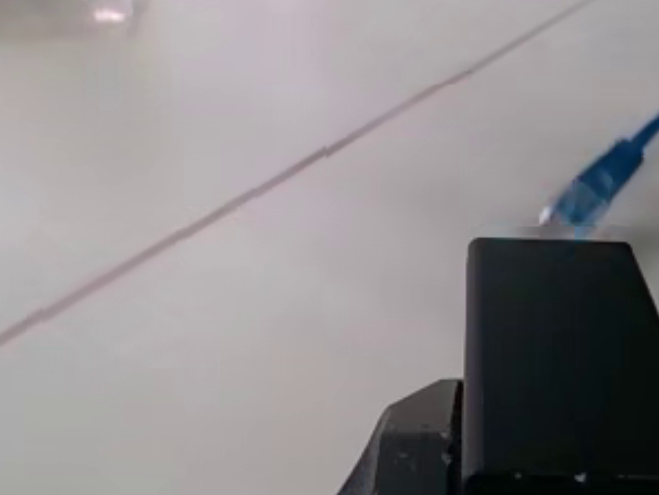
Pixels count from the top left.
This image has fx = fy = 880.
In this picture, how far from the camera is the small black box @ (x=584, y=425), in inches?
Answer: 2.6 inches
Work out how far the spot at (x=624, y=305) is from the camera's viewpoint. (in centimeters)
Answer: 8.0 centimeters
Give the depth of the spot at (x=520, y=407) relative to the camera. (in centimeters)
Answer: 6.9 centimeters
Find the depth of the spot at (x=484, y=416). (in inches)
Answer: 2.7 inches
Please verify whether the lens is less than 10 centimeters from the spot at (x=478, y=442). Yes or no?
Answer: yes
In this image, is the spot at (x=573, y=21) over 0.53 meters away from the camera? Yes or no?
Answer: no
